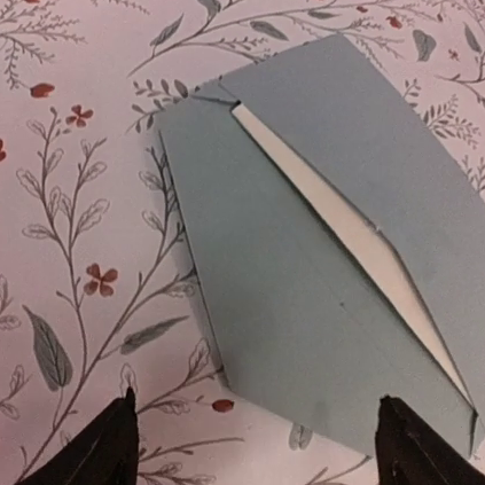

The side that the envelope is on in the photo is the right.
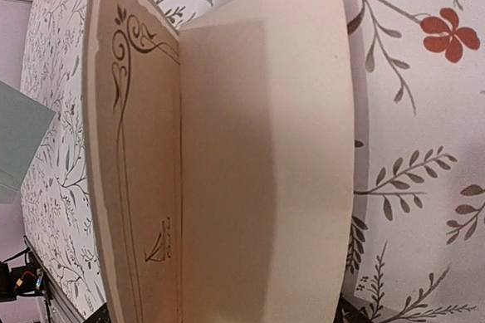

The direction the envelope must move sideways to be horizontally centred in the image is right.
